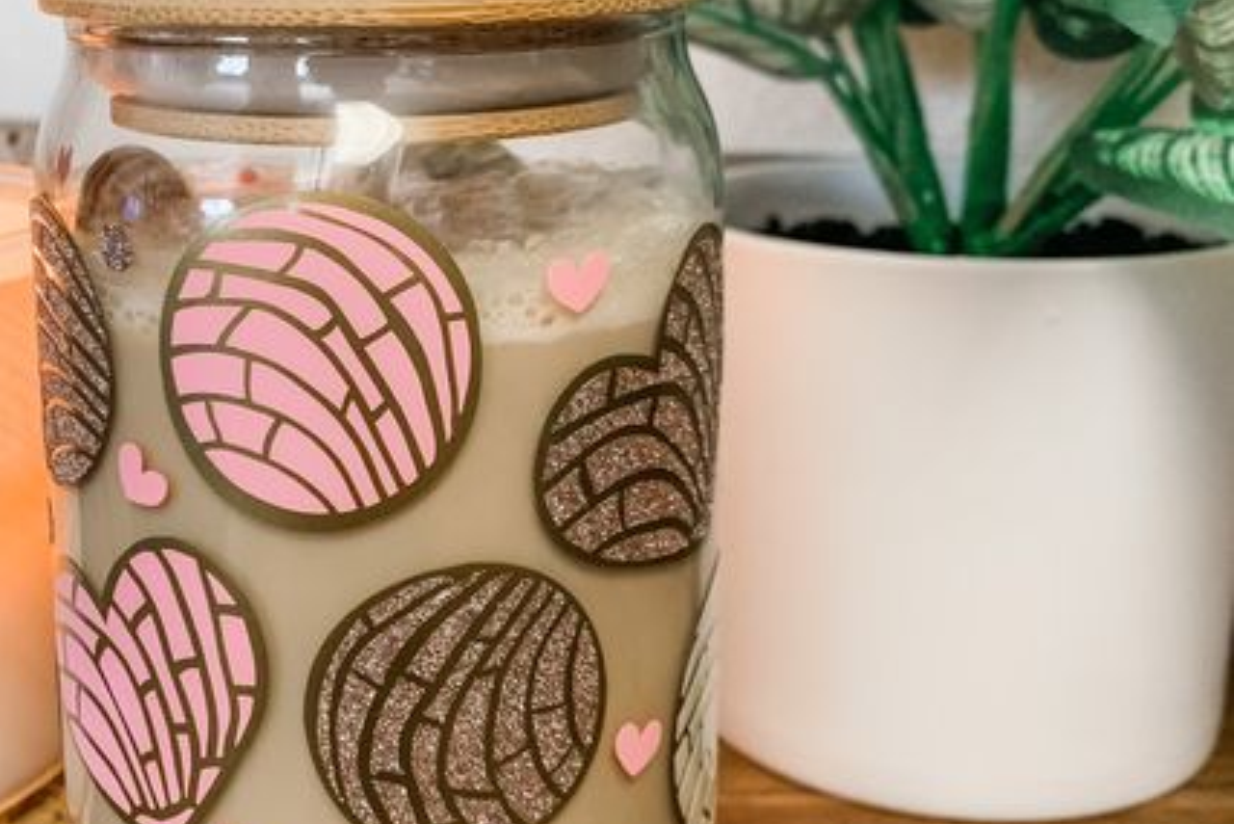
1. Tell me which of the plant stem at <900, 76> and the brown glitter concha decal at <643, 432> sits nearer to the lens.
brown glitter concha decal
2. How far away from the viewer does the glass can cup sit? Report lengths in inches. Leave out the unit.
11
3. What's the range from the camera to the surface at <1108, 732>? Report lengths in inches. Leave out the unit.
15
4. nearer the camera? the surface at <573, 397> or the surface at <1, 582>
surface at <573, 397>
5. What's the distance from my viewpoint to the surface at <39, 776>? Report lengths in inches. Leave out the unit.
15
